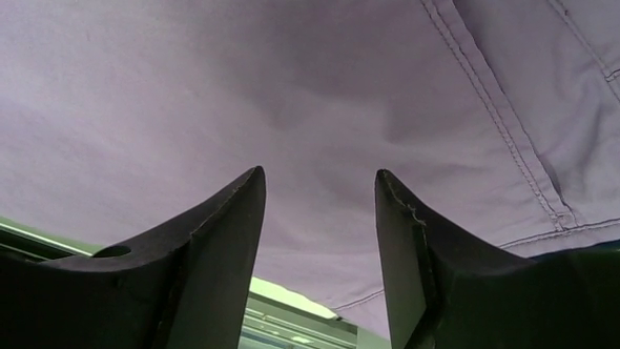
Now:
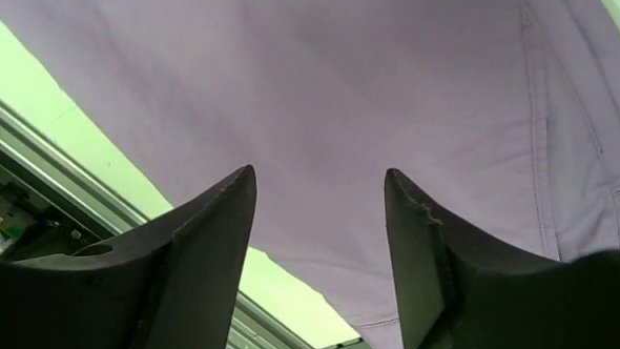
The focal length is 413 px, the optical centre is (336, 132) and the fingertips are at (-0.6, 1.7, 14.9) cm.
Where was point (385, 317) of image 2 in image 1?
[356, 296]
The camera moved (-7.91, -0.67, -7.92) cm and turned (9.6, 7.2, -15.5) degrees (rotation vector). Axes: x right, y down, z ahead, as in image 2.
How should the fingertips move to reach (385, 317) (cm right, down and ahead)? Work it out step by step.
Same point in image 1: (356, 296)
Lens distortion: small
Corrected for the turn = (356, 296) rotated by (-9.6, -7.2, 15.5) degrees = (245, 376)
Parallax in x = 245 - 385 = -140 px
Pixels from centre = 245 - 336 = -91 px
Depth = (focal length * move right - pixels from centre * move ahead) / parallax = (413 * (-7.91) - (-91) * (-7.92)) / (-140) = (-3266.83 - 720.72) / (-140) = -3987.55 / (-140) = 28.5 cm
Right of the camera = (x - centre x) * depth / focal length = (385 - 336) * 28.5 / 413 = 3.4 cm
Down from the camera = (y - centre y) * depth / focal length = (317 - 132) * 28.5 / 413 = 12.8 cm
From the fingertips = (right, down, depth) - fingertips = (3.4, 12.8, 28.5) - (-0.6, 1.7, 14.9) = (4.0, 11.1, 13.6) cm
Is that point where the fingertips would close? no
